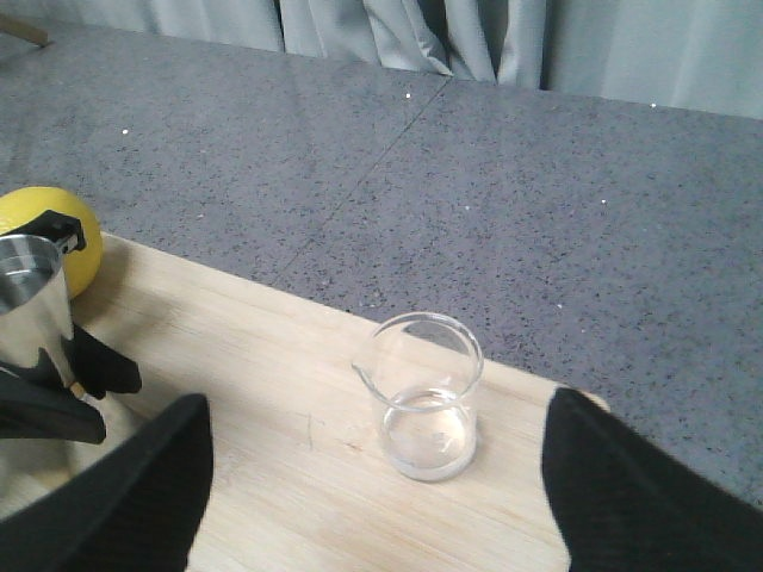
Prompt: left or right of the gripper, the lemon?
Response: left

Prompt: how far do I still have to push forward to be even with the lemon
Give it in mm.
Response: roughly 228mm

